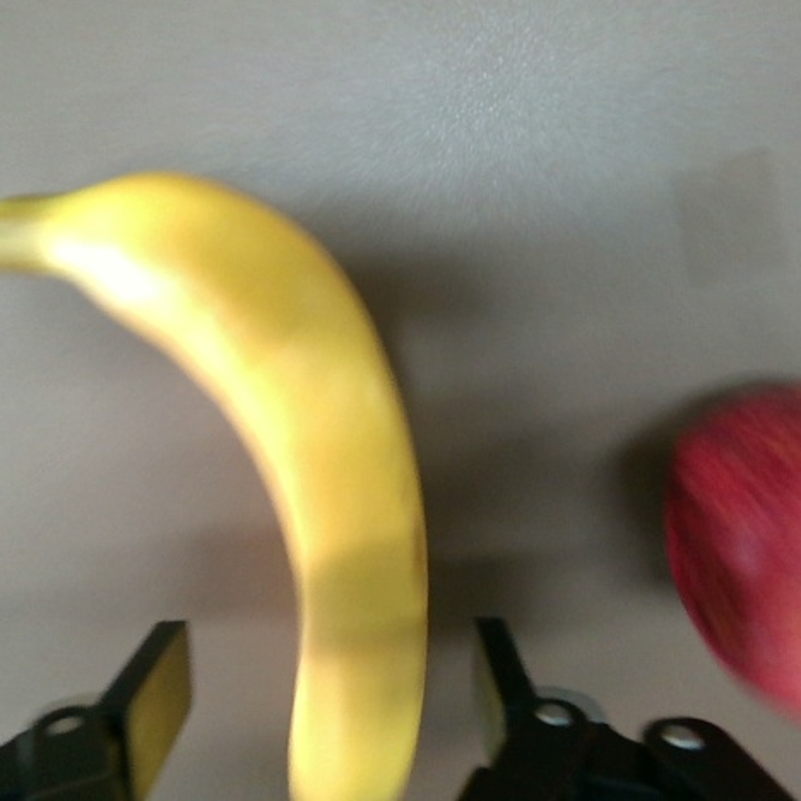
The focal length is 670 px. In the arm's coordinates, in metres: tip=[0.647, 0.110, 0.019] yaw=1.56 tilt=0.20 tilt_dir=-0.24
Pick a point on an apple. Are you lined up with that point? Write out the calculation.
Apple: pixel (789, 517)
Spot straight below the gripper: (333, 648)
Offset right in the picture ≈ 0.088 m
Offset up in the picture ≈ 0.049 m
Picture right, in the arm's axes = (cos(yaw), sin(yaw)) = (cos(1.56), sin(1.56)) = (0.011, 1.000)
Picture up, in the arm's axes = (-sin(yaw), cos(yaw)) = (-1.000, 0.011)
Move = offset right × picture right + offset up × picture up = 0.088 × (0.011, 1.000) + 0.049 × (-1.000, 0.011) = (-0.048, 0.089) m
Goal = tip + move = (0.647, 0.110) + (-0.048, 0.089) = (0.599, 0.199) m
Length of the move = √((-0.048)² + 0.089²) = 0.101 m
Lined up (within 0.02 m)? 0.101 ≥ 0.02, so no
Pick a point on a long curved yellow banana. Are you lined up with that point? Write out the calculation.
Long curved yellow banana: pixel (192, 262)
Spot straight below the gripper: (333, 648)
Offset right in the picture ≈ -0.024 m
Offset up in the picture ≈ 0.096 m
Picture right, in the arm's axes = (cos(yaw), sin(yaw)) = (cos(1.56), sin(1.56)) = (0.011, 1.000)
Picture up, in the arm's axes = (-sin(yaw), cos(yaw)) = (-1.000, 0.011)
Move = offset right × picture right + offset up × picture up = -0.024 × (0.011, 1.000) + 0.096 × (-1.000, 0.011) = (-0.096, -0.023) m
Goal = tip + move = (0.647, 0.110) + (-0.096, -0.023) = (0.551, 0.087) m
Length of the move = √((-0.096)² + (-0.023)²) = 0.099 m
Lined up (within 0.02 m)? 0.099 ≥ 0.02, so no
